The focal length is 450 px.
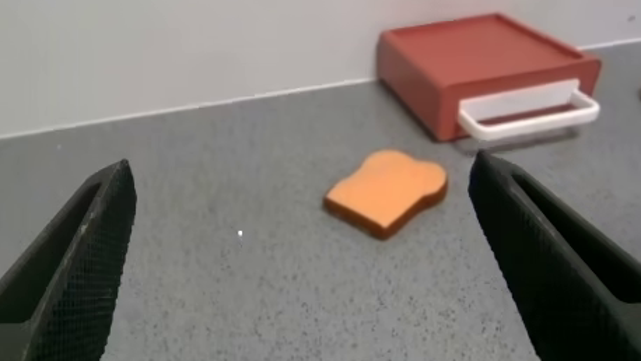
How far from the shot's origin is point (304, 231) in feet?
1.518

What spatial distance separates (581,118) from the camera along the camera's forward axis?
541 mm

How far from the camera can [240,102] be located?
72.5cm

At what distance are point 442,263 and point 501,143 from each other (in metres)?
0.225

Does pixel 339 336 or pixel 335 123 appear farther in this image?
pixel 335 123

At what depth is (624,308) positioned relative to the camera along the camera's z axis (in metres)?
0.077

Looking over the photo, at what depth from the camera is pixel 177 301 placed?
392 millimetres

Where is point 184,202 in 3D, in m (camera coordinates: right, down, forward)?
(-0.159, 0.025, 0.512)

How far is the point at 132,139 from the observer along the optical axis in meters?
0.644

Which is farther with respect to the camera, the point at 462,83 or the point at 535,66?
the point at 535,66

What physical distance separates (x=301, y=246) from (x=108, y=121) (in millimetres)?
441

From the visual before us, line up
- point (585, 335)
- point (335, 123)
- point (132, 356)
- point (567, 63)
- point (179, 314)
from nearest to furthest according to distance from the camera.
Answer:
point (585, 335) < point (132, 356) < point (179, 314) < point (567, 63) < point (335, 123)

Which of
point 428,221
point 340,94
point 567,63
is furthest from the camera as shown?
point 340,94

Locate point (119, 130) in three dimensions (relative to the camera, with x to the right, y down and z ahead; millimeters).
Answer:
(-312, -77, 673)

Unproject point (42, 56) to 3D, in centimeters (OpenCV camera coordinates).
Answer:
(-41.0, -18.4, 62.7)

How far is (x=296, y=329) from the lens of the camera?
36.7 centimetres

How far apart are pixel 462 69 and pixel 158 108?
1.480 ft

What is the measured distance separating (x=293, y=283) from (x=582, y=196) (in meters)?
0.311

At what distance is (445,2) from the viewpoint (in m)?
0.711

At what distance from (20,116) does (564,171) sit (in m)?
0.758

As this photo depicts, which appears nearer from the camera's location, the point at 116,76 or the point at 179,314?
the point at 179,314

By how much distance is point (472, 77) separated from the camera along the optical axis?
1.847 ft

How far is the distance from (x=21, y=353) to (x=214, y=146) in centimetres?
56.7
